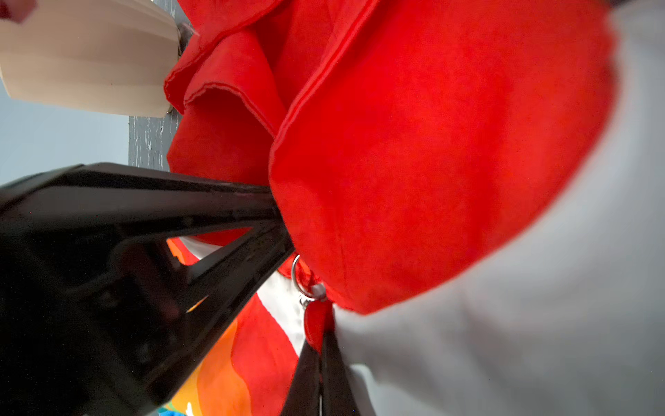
Query: How far from the camera would you say the surface at column 259, row 315 is? Give it in mm. Leave out the unit.
Result: 128
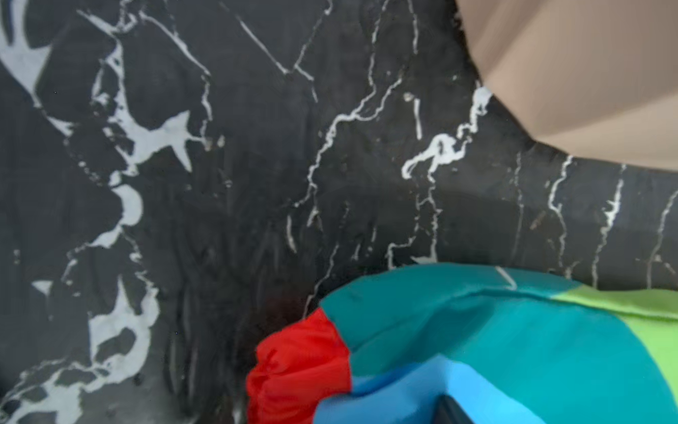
Query: How far from the camera would you say the rainbow-sleeve cuff at pixel column 286, row 399 is? Give it in mm. Leave out the unit.
Result: 80
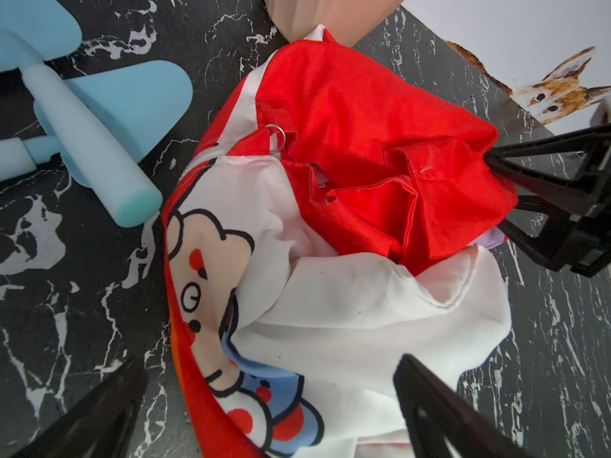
Query: How far from the camera would you say the surface at column 136, row 321 is? Give it in mm. Leave out the unit.
Result: 143
